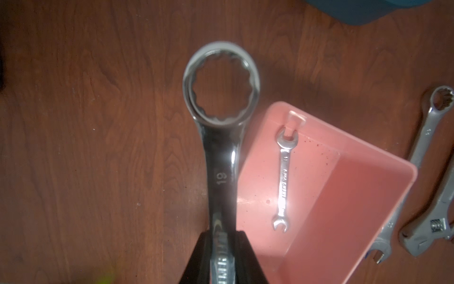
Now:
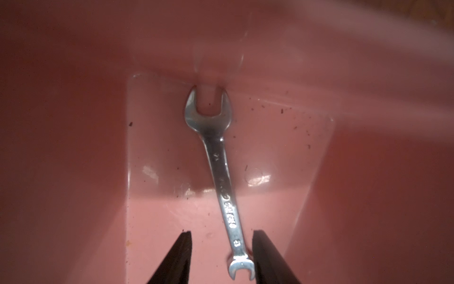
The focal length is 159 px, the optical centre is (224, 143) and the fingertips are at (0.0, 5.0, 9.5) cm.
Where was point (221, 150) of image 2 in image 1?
[288, 156]
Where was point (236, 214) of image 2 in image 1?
[284, 191]
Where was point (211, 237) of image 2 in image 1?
[268, 202]
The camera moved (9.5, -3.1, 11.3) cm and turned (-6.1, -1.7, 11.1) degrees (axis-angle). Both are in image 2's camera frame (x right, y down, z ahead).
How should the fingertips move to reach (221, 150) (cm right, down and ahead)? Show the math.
Match in image 1: (288, 156)
Lens distortion: small
Without the rotation = (288, 156) rotated by (6.1, 1.7, -11.1) degrees = (293, 126)
Parallax in x = 293 - 221 = 72 px
Pixels from centre = 293 - 224 = 69 px
Depth = (focal length * move right - pixels from centre * move ahead) / parallax = (159 * 9.5 - 69 * 11.3) / 72 = (1510.5 - 779.7) / 72 = 730.8 / 72 = 10.1 cm
Right of the camera = (x - centre x) * depth / focal length = (221 - 224) * 10.1 / 159 = -0.2 cm
Down from the camera = (y - centre y) * depth / focal length = (150 - 143) * 10.1 / 159 = 0.4 cm
From the fingertips = (right, down, depth) - fingertips = (-0.2, 0.4, 10.1) - (0.0, 5.0, 9.5) = (-0.2, -4.6, 0.6) cm
Between the fingers? no
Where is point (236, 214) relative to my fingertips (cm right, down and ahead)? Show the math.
Match in image 1: (284, 191)
Lens distortion: small
Without the rotation = (284, 191) rotated by (6.1, 1.7, -11.1) degrees = (294, 161)
Parallax in x = 294 - 236 = 58 px
Pixels from centre = 294 - 224 = 70 px
Depth = (focal length * move right - pixels from centre * move ahead) / parallax = (159 * 9.5 - 70 * 11.3) / 58 = (1510.5 - 791) / 58 = 719.5 / 58 = 12.4 cm
Right of the camera ≈ 0.9 cm
Down from the camera ≈ 5.2 cm
From the fingertips = (right, down, depth) - fingertips = (0.9, 5.2, 12.4) - (0.0, 5.0, 9.5) = (0.9, 0.2, 2.9) cm
Between the fingers? no
